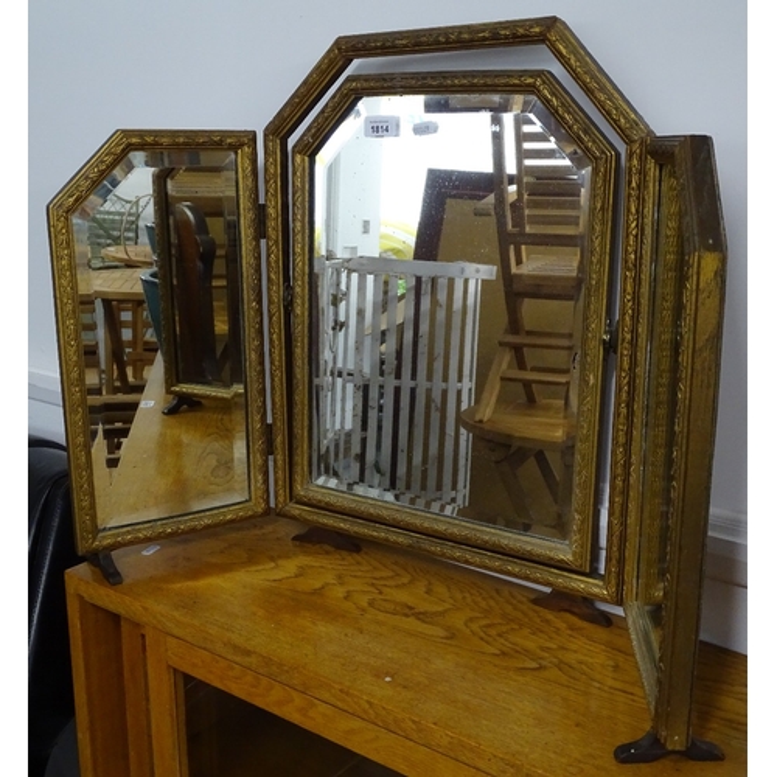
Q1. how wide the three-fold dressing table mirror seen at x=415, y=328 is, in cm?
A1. 69 cm

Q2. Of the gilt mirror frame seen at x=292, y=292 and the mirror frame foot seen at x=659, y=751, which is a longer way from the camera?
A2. the gilt mirror frame

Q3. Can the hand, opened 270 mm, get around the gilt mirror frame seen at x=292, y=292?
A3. no

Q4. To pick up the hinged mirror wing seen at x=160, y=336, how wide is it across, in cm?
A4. 21 cm

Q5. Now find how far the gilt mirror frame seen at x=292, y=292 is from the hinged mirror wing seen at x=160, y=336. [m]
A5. 0.15 m

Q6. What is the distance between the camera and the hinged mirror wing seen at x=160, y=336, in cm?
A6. 144 cm

